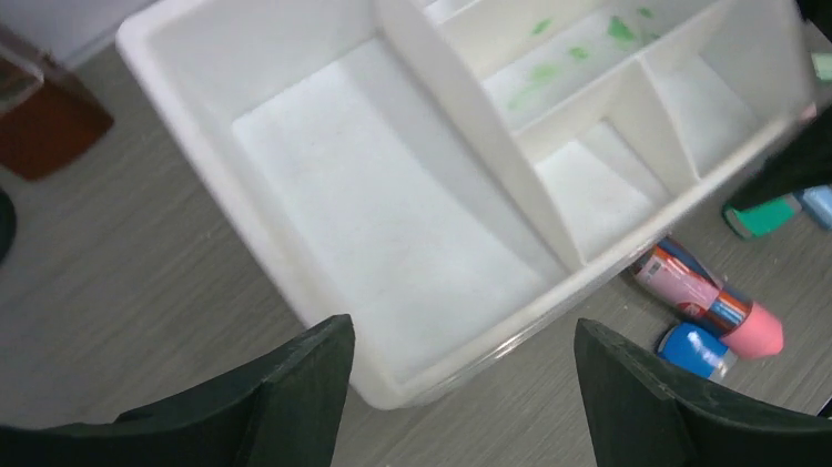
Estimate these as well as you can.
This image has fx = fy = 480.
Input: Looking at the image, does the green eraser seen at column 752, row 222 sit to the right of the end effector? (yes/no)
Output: Yes.
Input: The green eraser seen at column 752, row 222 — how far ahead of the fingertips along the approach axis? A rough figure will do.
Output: ~21 cm.
